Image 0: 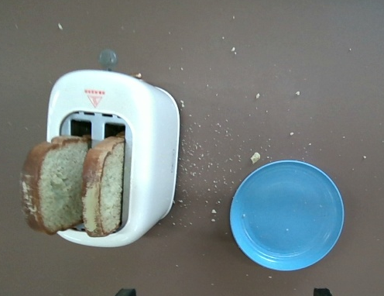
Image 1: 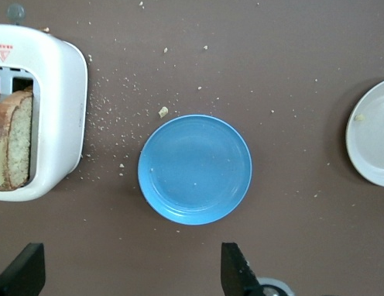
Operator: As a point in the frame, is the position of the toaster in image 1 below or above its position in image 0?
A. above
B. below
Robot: A.
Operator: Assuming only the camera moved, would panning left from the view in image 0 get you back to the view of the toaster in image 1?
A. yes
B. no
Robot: B.
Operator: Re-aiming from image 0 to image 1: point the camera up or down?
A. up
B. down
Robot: B.
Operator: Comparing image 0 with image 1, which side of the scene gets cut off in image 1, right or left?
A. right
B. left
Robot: B.
